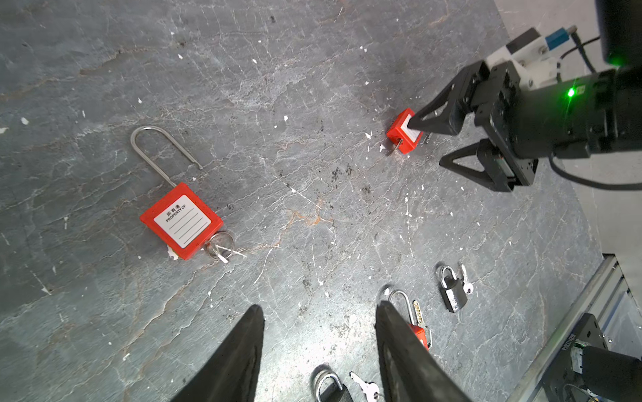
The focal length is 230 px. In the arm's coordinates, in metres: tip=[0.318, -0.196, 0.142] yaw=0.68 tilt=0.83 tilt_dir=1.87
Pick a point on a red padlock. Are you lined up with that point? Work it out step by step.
Red padlock: pixel (406, 137)
Spot straight below the gripper: (264, 289)
Error right in the image ≈ 0.168 m
Error up in the image ≈ 0.169 m
Image right, in the arm's axes = (cos(yaw), sin(yaw)) = (cos(0.68), sin(0.68)) = (0.778, 0.629)
Image up, in the arm's axes = (-sin(yaw), cos(yaw)) = (-0.629, 0.778)
Move = error right × image right + error up × image up = 0.168 × (0.778, 0.629) + 0.169 × (-0.629, 0.778) = (0.024, 0.237) m
Goal = tip + move = (0.318, -0.196) + (0.024, 0.237) = (0.342, 0.041) m
Length of the move = √(0.024² + 0.237²) = 0.238 m
Lined up (within 0.02 m)? 0.238 ≥ 0.02, so no
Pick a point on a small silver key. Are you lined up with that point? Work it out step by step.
Small silver key: pixel (469, 288)
Spot straight below the gripper: (264, 289)
Error right in the image ≈ 0.278 m
Error up in the image ≈ -0.010 m
Image right, in the arm's axes = (cos(yaw), sin(yaw)) = (cos(0.68), sin(0.68)) = (0.778, 0.629)
Image up, in the arm's axes = (-sin(yaw), cos(yaw)) = (-0.629, 0.778)
Move = error right × image right + error up × image up = 0.278 × (0.778, 0.629) + (-0.010) × (-0.629, 0.778) = (0.223, 0.167) m
Goal = tip + move = (0.318, -0.196) + (0.223, 0.167) = (0.541, -0.029) m
Length of the move = √(0.223² + 0.167²) = 0.279 m
Lined up (within 0.02 m)? 0.279 ≥ 0.02, so no
